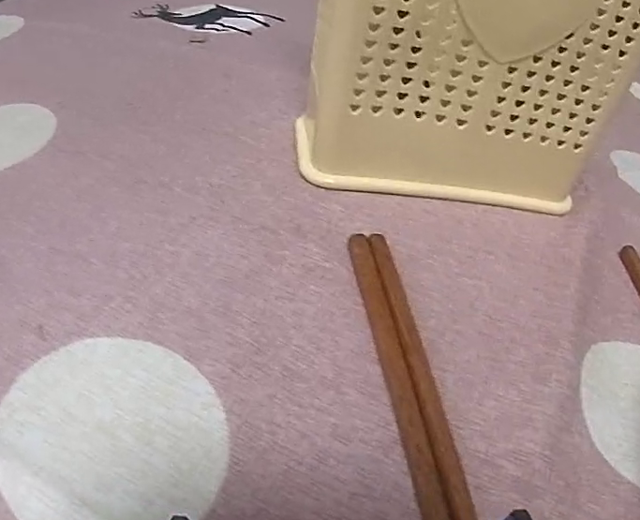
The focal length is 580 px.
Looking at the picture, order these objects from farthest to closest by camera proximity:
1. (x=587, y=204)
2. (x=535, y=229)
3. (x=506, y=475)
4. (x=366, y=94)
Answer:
(x=587, y=204), (x=535, y=229), (x=366, y=94), (x=506, y=475)

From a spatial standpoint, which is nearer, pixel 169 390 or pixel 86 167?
pixel 169 390

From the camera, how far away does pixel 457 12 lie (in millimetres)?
195

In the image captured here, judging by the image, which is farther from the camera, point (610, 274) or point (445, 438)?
point (610, 274)

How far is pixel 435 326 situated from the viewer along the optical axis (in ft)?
0.64

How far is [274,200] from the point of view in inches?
9.27

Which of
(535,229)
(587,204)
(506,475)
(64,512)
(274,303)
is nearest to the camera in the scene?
(64,512)

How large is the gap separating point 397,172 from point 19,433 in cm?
18.0

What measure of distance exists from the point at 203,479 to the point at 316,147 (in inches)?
5.88

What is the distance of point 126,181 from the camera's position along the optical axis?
23.5 centimetres

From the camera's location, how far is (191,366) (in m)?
0.17

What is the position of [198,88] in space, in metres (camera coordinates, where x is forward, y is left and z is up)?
(0.309, 0.068, 0.098)

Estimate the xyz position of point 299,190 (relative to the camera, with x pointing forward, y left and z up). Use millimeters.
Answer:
(244, 9, 30)

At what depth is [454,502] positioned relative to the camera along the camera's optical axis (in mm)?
142

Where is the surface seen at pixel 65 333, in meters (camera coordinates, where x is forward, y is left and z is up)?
(0.171, 0.082, -0.021)

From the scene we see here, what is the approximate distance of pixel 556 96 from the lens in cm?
22.2

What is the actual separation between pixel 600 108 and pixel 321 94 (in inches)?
4.73

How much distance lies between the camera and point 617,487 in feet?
0.50

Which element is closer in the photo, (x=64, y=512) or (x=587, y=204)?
(x=64, y=512)

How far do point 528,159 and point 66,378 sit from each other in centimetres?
20.7

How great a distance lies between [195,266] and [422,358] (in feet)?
0.28

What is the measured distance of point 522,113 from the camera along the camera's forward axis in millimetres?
228
